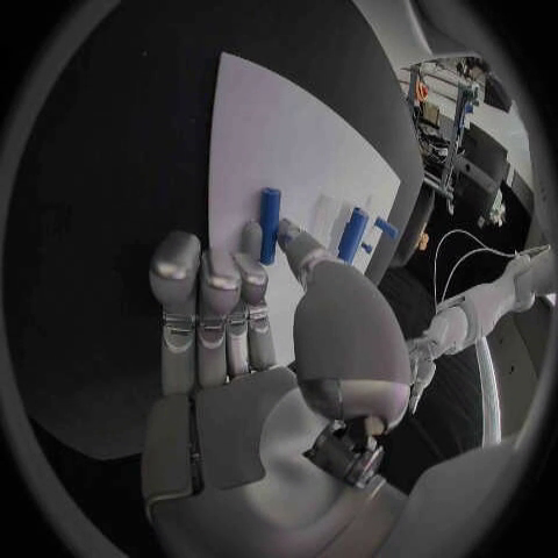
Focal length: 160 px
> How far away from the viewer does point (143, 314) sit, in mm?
Close to 101 mm.
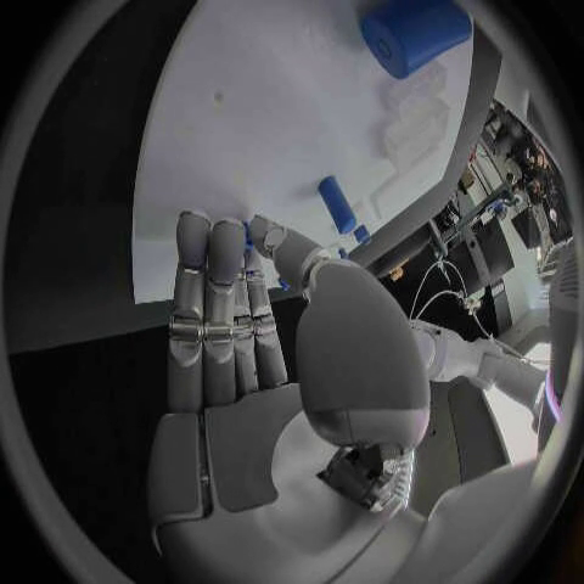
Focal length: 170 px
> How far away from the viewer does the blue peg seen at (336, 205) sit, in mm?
Close to 112 mm.
